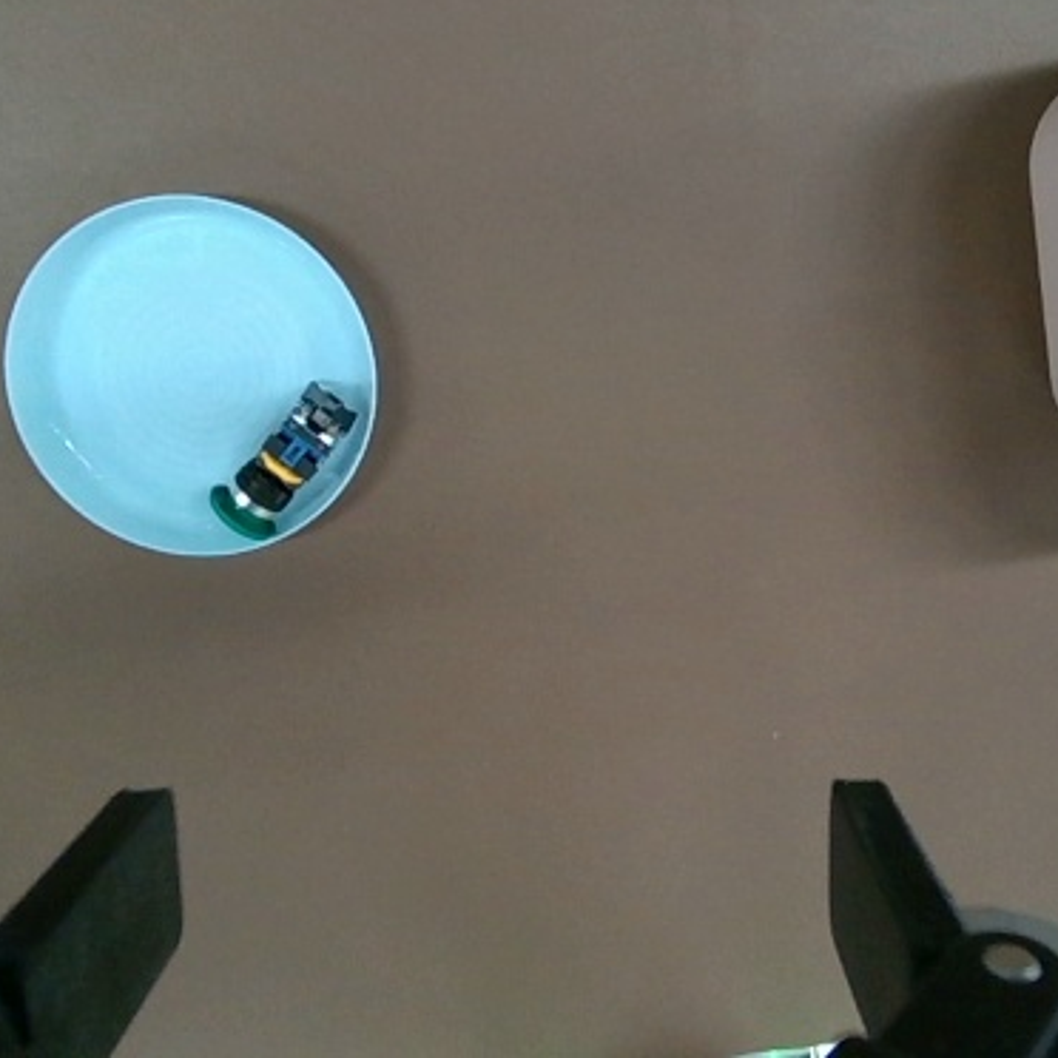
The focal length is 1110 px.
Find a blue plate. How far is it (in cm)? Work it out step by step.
Location: (169, 331)
Opposite edges: (7, 376), (373, 376)
Span in pixels = 373 − 7 = 366 px
Physical span ≈ 18.4 cm
Distance = focal length × physical span ÷ span in pixels = 1110 × 18.4 ÷ 366 = 55.8 cm
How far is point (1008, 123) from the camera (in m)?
0.55
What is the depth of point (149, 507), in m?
0.58
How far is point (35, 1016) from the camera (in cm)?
11.1
